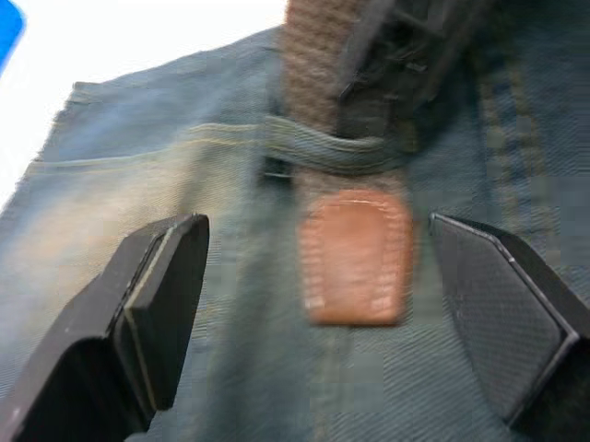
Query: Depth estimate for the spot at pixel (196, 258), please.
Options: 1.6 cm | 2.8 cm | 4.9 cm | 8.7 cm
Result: 8.7 cm
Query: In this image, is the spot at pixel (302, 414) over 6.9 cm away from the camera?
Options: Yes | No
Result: Yes
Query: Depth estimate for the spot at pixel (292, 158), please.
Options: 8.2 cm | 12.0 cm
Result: 12.0 cm
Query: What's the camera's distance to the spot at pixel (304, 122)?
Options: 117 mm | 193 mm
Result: 117 mm
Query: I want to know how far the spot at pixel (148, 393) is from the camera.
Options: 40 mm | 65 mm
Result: 65 mm
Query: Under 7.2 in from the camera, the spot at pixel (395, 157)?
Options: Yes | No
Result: Yes
